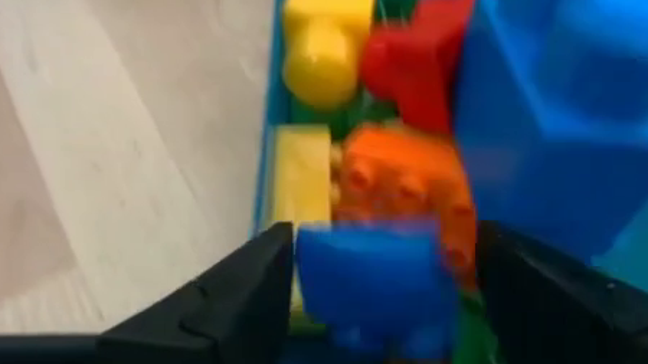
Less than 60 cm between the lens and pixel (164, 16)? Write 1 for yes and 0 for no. 1
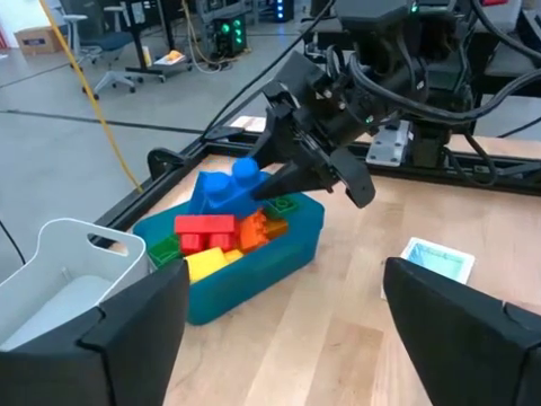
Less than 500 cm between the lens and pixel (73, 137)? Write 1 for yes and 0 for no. 1
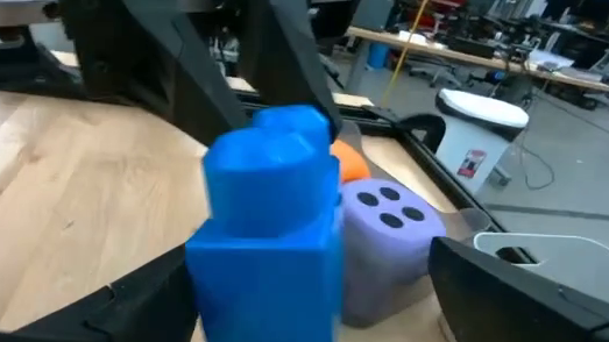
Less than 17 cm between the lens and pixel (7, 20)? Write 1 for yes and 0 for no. 1
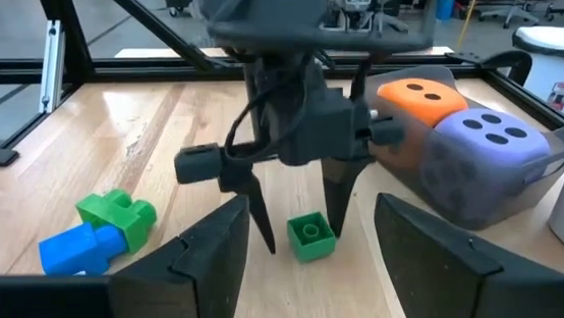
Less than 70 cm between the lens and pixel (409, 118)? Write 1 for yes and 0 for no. 1
